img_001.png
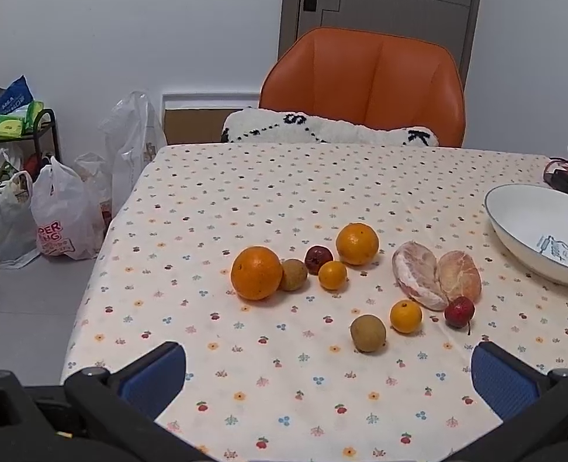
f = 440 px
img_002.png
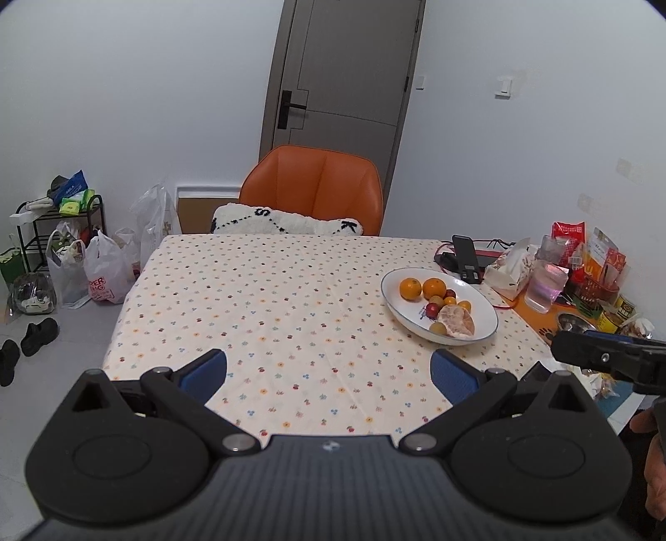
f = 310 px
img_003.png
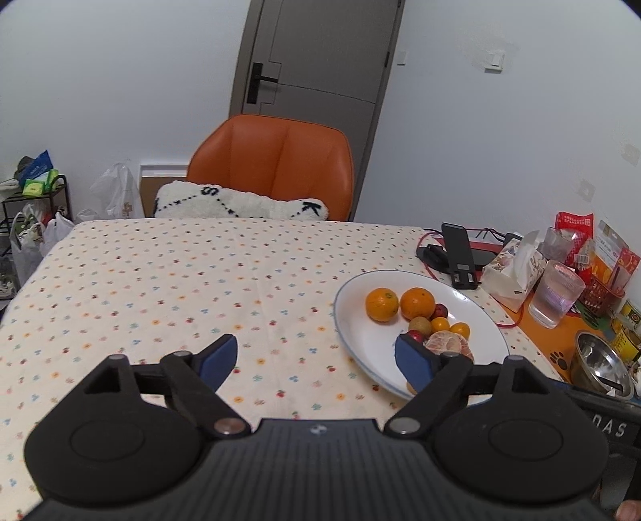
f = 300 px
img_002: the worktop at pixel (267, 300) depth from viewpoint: 469 mm.
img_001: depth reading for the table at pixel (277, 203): 501 mm.
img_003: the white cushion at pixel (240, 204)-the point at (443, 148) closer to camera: The white cushion at pixel (240, 204).
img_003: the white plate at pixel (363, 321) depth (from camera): 326 mm.
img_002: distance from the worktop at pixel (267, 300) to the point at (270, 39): 1653 mm.
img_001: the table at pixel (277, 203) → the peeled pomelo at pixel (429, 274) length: 201 mm.
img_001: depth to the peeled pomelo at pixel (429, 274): 373 mm.
